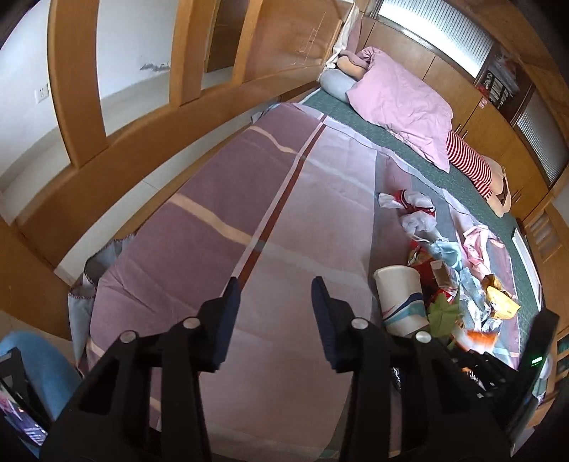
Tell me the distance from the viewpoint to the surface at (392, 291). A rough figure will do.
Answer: roughly 22 cm
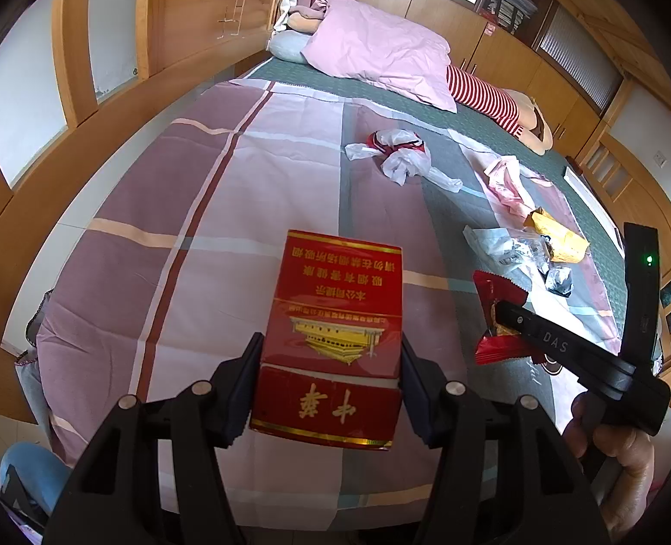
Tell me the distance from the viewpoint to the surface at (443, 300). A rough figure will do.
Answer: roughly 25 cm
